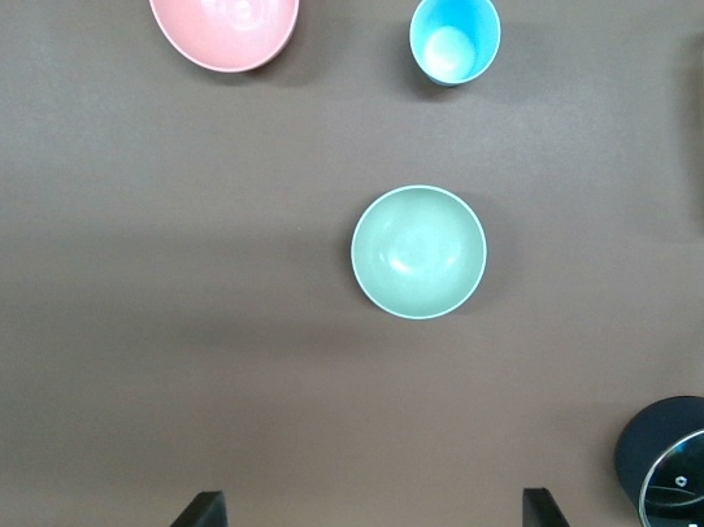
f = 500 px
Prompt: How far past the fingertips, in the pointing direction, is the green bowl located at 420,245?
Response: Approximately 395 mm.

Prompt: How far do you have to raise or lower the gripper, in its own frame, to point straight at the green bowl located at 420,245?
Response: 88 mm up.

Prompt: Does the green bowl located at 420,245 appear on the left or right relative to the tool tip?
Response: Right.

